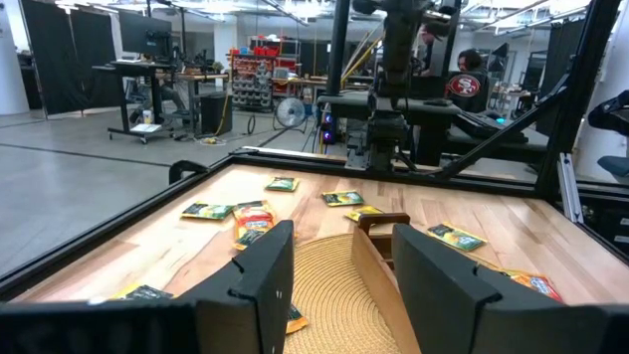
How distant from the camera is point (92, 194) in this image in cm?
221.9

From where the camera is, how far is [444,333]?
7.2 cm

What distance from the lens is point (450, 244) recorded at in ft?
1.578

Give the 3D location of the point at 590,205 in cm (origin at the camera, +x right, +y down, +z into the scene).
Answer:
(55.4, 5.7, 63.2)

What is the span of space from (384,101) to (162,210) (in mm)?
465

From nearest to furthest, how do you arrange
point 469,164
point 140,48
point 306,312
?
point 306,312, point 469,164, point 140,48

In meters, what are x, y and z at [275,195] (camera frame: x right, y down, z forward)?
(-0.072, 0.034, 0.598)

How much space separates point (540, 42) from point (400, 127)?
13.987 ft

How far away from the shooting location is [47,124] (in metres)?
3.711

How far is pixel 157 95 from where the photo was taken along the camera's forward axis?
3.620 meters

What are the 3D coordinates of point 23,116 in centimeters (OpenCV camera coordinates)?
(-346.5, -71.7, 384.8)

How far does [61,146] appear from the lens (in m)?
3.082

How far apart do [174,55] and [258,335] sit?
4231 millimetres

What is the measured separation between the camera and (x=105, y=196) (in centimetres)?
219.6

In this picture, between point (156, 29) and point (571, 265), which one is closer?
point (571, 265)

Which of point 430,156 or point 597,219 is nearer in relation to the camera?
point 597,219

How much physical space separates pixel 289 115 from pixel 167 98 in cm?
140.3

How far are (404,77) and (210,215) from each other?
0.440 meters

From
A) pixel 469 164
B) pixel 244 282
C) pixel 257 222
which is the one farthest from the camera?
pixel 469 164

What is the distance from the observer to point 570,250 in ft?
1.552

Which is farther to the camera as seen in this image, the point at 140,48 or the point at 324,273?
the point at 140,48

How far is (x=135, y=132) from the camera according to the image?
339.6 cm

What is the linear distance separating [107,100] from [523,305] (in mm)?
4768
